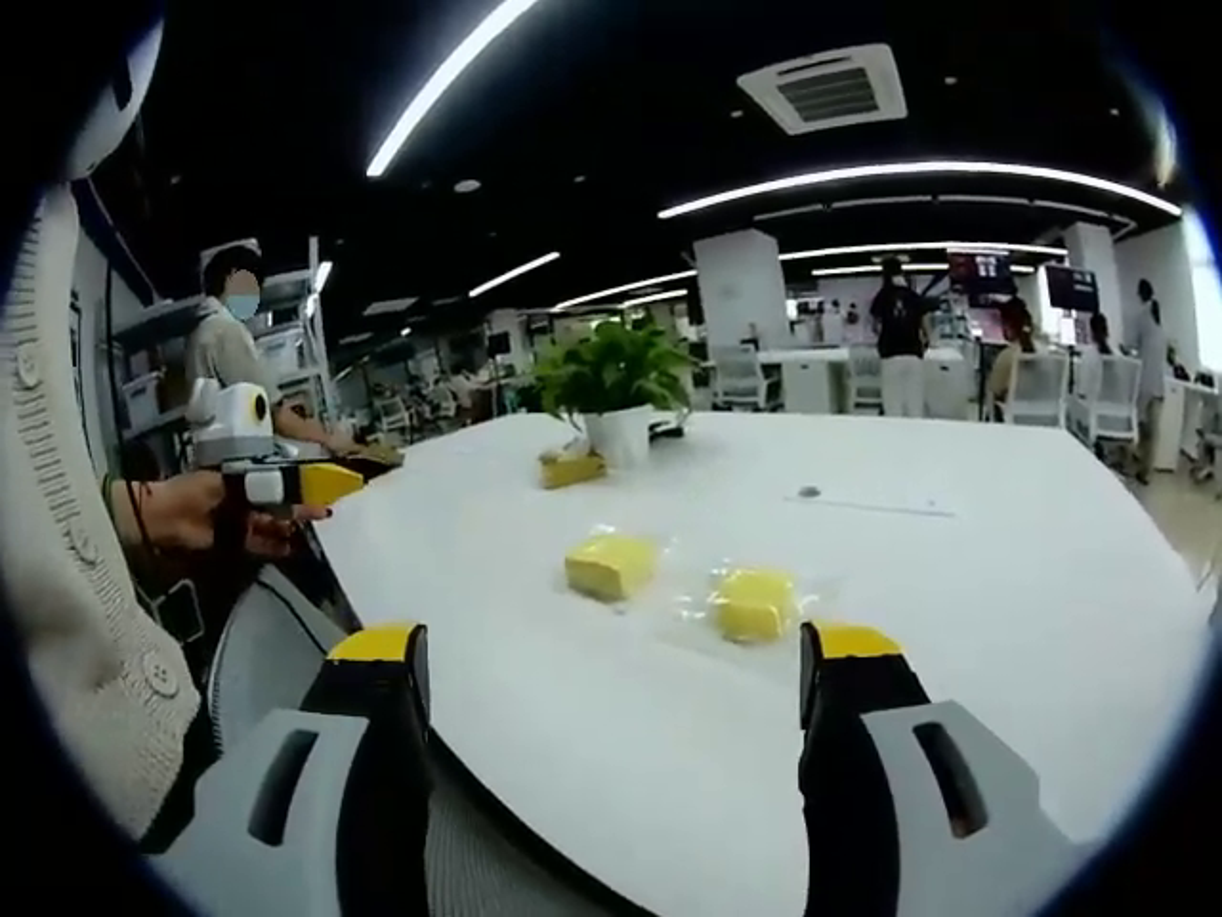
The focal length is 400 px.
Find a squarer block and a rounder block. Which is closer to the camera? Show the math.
Squarer block: at (611, 564), depth ≈ 42.9 cm
Rounder block: at (757, 604), depth ≈ 32.7 cm
Comparison: 32.7 < 42.9
Answer: rounder block
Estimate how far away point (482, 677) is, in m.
0.326
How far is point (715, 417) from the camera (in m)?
1.272
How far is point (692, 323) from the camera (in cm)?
568.5
